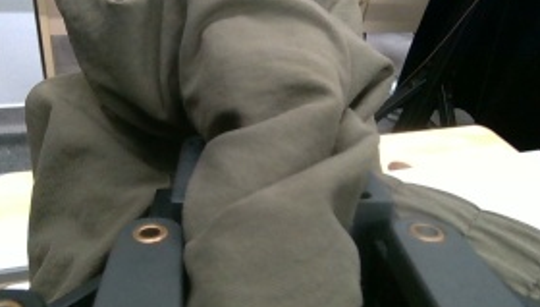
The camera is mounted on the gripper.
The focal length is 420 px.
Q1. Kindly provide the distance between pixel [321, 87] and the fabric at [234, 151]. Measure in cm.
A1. approx 2.2 centimetres

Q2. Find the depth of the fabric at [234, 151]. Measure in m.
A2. It's about 0.080 metres away.

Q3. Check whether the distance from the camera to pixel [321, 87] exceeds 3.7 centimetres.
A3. Yes.

